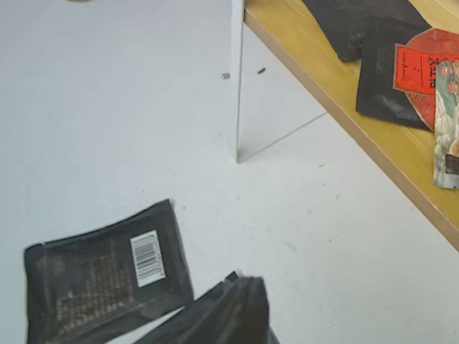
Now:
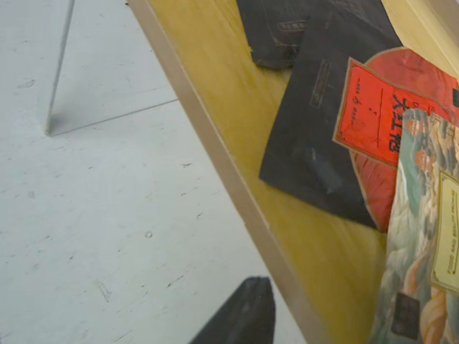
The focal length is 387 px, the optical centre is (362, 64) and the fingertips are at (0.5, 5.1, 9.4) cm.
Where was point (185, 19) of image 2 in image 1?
[301, 49]
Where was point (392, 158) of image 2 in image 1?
[432, 91]
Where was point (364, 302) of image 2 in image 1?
[428, 164]
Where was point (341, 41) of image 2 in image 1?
[388, 36]
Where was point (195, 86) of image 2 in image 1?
[314, 78]
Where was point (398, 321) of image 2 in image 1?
[448, 167]
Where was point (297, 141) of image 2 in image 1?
[372, 92]
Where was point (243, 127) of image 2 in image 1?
[342, 92]
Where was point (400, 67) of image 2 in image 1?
[431, 40]
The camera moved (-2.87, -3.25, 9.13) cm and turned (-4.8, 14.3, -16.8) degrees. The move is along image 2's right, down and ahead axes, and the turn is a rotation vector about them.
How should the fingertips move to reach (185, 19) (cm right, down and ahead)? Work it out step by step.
In image 1: (301, 49)
Lens distortion: small
Without the rotation = (301, 49) rotated by (4.8, -14.3, 16.8) degrees = (209, -19)
Shift in y = -19 − 19 = -38 px
Pixels from centre = -19 − 64 = -83 px
Depth = (focal length × move down − pixels from centre × move ahead) ÷ shift = (387 × (-3.25) − (-83) × 9.13) ÷ (-38) = (-1257.75 − (-757.79)) ÷ (-38) = -499.96 ÷ (-38) = 13.2 cm
Right of the camera = (x − centre x) × depth ÷ focal length = (185 − 362) × 13.2 ÷ 387 = -6.0 cm
Down from the camera = (y − centre y) × depth ÷ focal length = (19 − 64) × 13.2 ÷ 387 = -1.5 cm
From the fingertips = (right, down, depth) − fingertips = (-6.0, -1.5, 13.2) − (0.5, 5.1, 9.4) = (-6.5, -6.6, 3.8) cm
Would the fingertips close on that exact spot? no
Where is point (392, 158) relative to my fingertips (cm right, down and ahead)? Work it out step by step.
In image 1: (432, 91)
Lens distortion: small
Without the rotation = (432, 91) rotated by (4.8, -14.3, 16.8) degrees = (330, 63)
Shift in y = 63 − 158 = -95 px
Pixels from centre = 63 − 64 = -1 px
Depth = (focal length × move down − pixels from centre × move ahead) ÷ shift = (387 × (-3.25) − (-1) × 9.13) ÷ (-95) = (-1257.75 − (-9.13)) ÷ (-95) = -1248.62 ÷ (-95) = 13.1 cm
Right of the camera ≈ 1.0 cm
Down from the camera ≈ 3.0 cm
From the fingertips = (right, down, depth) − fingertips = (1.0, 3.0, 13.1) − (0.5, 5.1, 9.4) = (0.5, -2.1, 3.7) cm
Would the fingertips close on that exact spot? no
